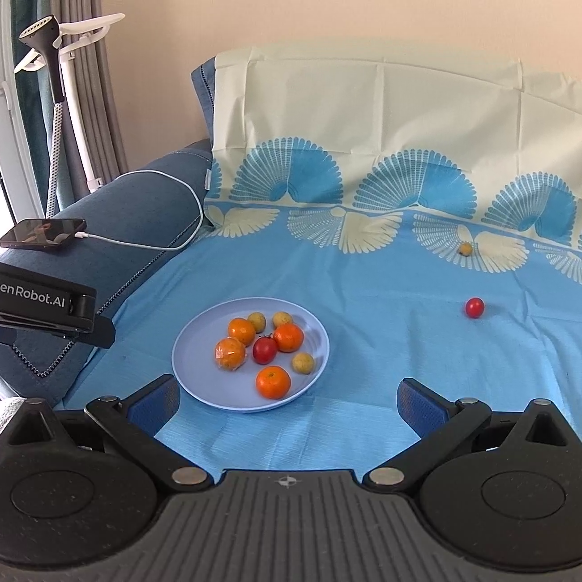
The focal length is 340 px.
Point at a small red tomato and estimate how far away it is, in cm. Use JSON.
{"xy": [263, 348], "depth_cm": 40.1}
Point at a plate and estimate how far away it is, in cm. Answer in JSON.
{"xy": [221, 388], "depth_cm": 37.7}
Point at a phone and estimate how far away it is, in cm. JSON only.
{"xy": [32, 233], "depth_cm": 39.1}
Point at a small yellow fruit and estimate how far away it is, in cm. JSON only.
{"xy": [303, 362], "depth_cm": 38.4}
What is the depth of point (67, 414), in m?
0.078
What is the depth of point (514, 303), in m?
0.463
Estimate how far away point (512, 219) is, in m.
0.581
